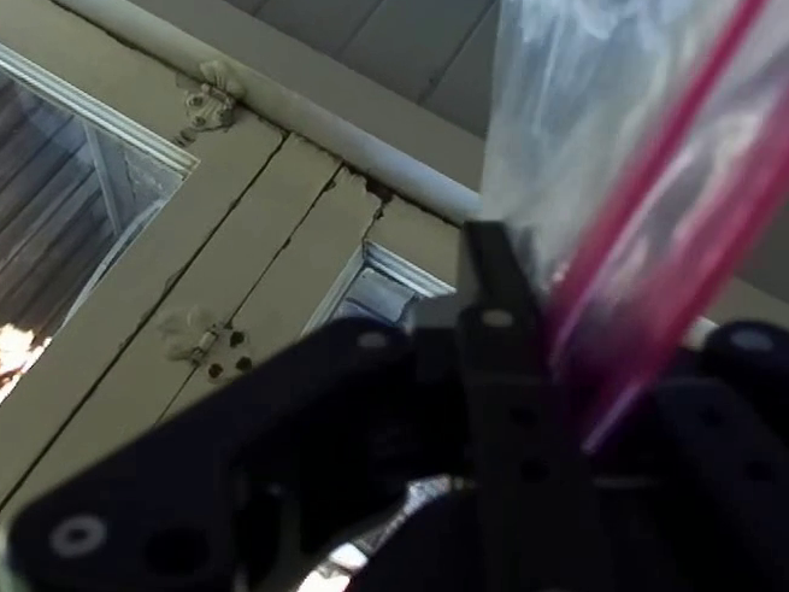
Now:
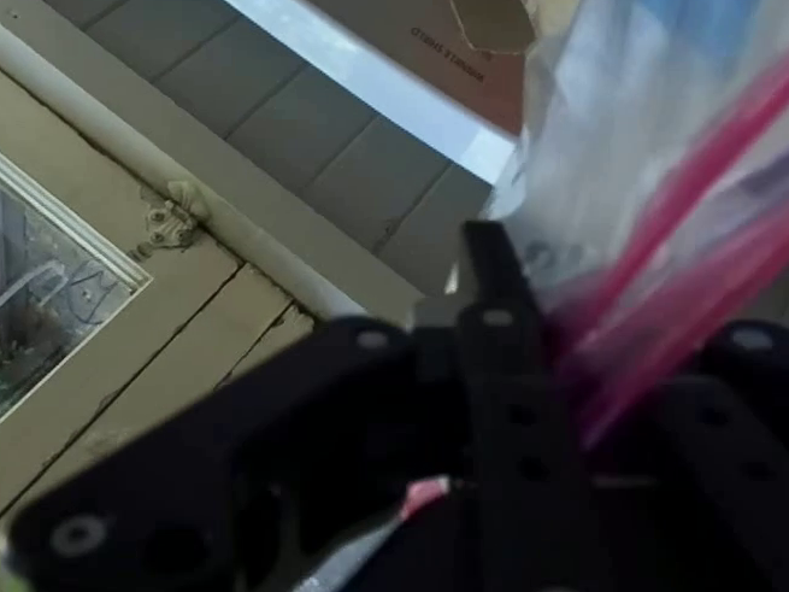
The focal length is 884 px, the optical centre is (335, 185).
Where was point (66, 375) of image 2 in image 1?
[129, 263]
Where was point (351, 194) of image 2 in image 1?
[390, 50]
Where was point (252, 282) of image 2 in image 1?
[299, 151]
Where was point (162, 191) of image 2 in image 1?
[196, 75]
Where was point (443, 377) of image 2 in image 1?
on the gripper
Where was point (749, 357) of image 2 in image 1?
on the gripper
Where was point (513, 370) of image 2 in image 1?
on the gripper
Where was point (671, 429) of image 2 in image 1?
on the gripper
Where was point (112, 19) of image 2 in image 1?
out of view
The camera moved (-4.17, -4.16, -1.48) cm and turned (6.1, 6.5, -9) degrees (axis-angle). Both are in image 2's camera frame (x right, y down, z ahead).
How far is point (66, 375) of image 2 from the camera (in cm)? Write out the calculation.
Same point in image 1: (129, 263)
Lens distortion: small
Without the rotation = (129, 263) rotated by (-6.1, -6.5, 9) degrees = (-1, 320)
Disparity in x = -1 - 66 = -67 px
Pixels from centre = -1 - 335 = -336 px
Depth = (focal length * move right - pixels from centre * move ahead) / disparity = (884 * (-4.17) - (-336) * (-1.48)) / (-67) = (-3686.28 - 497.28) / (-67) = -4183.56 / (-67) = 62.4 cm
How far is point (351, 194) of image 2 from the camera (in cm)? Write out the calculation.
Same point in image 1: (390, 50)
Lens distortion: small
Without the rotation = (390, 50) rotated by (-6.1, -6.5, 9) degrees = (303, 147)
Disparity in x = 303 - 351 = -48 px
Pixels from centre = 303 - 335 = -32 px
Depth = (focal length * move right - pixels from centre * move ahead) / disparity = (884 * (-4.17) - (-32) * (-1.48)) / (-48) = (-3686.28 - 47.36) / (-48) = -3733.64 / (-48) = 77.8 cm
